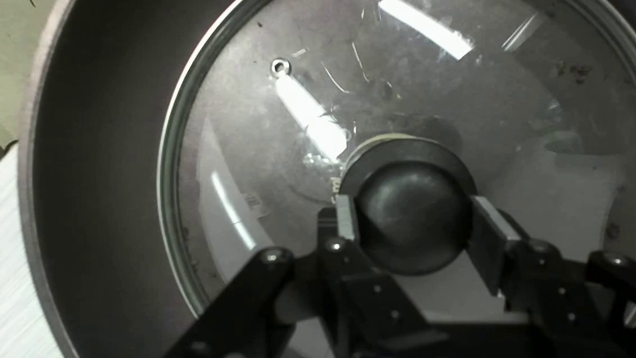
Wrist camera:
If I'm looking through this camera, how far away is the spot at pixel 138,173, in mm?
227
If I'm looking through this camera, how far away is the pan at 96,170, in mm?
210
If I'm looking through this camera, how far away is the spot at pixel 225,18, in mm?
213
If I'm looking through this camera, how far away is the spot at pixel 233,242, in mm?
237
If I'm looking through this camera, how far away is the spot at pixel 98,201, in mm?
213
